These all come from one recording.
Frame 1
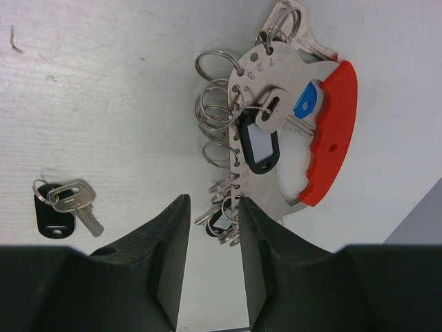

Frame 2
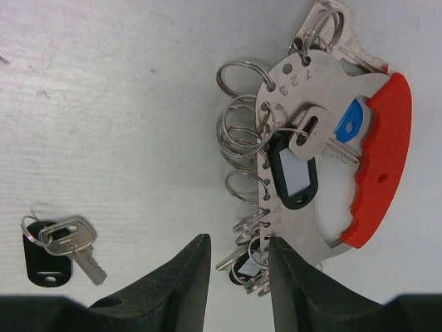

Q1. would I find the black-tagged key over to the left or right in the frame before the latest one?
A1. left

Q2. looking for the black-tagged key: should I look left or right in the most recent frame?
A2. left

